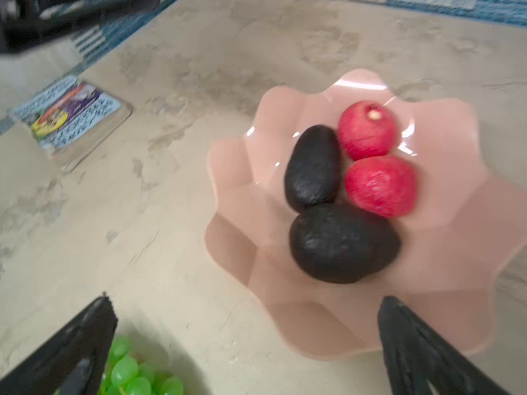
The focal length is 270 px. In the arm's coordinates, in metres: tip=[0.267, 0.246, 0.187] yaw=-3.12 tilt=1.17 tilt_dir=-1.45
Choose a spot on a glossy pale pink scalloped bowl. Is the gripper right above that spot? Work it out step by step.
Glossy pale pink scalloped bowl: pixel (474, 220)
Going straight down, the gripper lands at: (290, 364)
Offset right in the image ≈ 0.156 m
Offset up in the image ≈ 0.079 m
Image right, in the arm's axes = (cos(yaw), sin(yaw)) = (cos(-3.12), sin(-3.12)) = (-1.000, -0.022)
Image up, in the arm's axes = (-sin(yaw), cos(yaw)) = (0.022, -1.000)
Move = offset right * image right + offset up * image up = 0.156 * (-1.000, -0.022) + 0.079 * (0.022, -1.000) = (-0.154, -0.082) m
Goal = tip + move = (0.267, 0.246) + (-0.154, -0.082) = (0.113, 0.164) m
Length of the move = sqrt((-0.154)^2 + (-0.082)^2) = 0.174 m
Lined up (within 0.02 m)? 0.174 >= 0.02, so no
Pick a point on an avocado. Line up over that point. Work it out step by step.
Avocado: pixel (345, 241)
Going straight down, the gripper lands at: (290, 364)
Offset right in the image ≈ 0.054 m
Offset up in the image ≈ 0.062 m
Image right, in the arm's axes = (cos(yaw), sin(yaw)) = (cos(-3.12), sin(-3.12)) = (-1.000, -0.022)
Image up, in the arm's axes = (-sin(yaw), cos(yaw)) = (0.022, -1.000)
Move = offset right * image right + offset up * image up = 0.054 * (-1.000, -0.022) + 0.062 * (0.022, -1.000) = (-0.053, -0.063) m
Goal = tip + move = (0.267, 0.246) + (-0.053, -0.063) = (0.214, 0.183) m
Length of the move = sqrt((-0.053)^2 + (-0.063)^2) = 0.082 m
Lined up already (within 0.02 m)? 0.082 >= 0.02, so no
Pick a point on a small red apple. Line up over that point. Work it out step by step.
Small red apple: pixel (367, 131)
Going straight down, the gripper lands at: (290, 364)
Offset right in the image ≈ 0.094 m
Offset up in the image ≈ 0.155 m
Image right, in the arm's axes = (cos(yaw), sin(yaw)) = (cos(-3.12), sin(-3.12)) = (-1.000, -0.022)
Image up, in the arm's axes = (-sin(yaw), cos(yaw)) = (0.022, -1.000)
Move = offset right * image right + offset up * image up = 0.094 * (-1.000, -0.022) + 0.155 * (0.022, -1.000) = (-0.091, -0.157) m
Goal = tip + move = (0.267, 0.246) + (-0.091, -0.157) = (0.176, 0.089) m
Length of the move = sqrt((-0.091)^2 + (-0.157)^2) = 0.181 m
Lined up already (within 0.02 m)? 0.181 >= 0.02, so no
